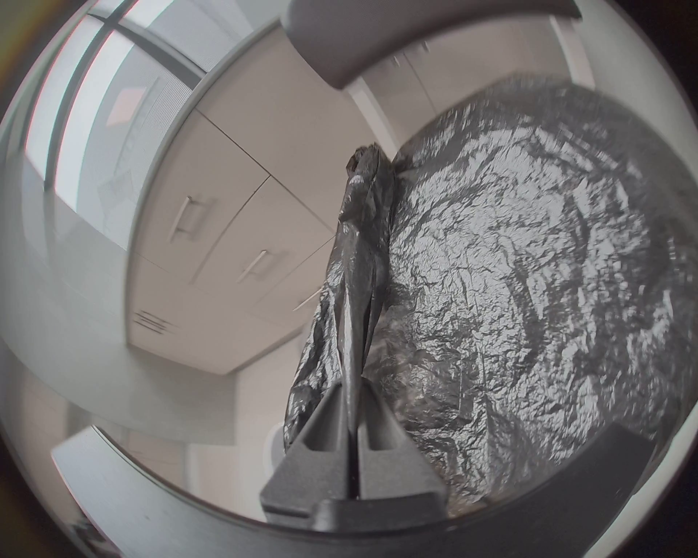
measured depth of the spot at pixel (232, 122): 0.256 m
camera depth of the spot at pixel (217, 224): 0.395 m
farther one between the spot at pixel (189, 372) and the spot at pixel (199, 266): The spot at pixel (189, 372)
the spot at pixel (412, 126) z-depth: 0.324 m
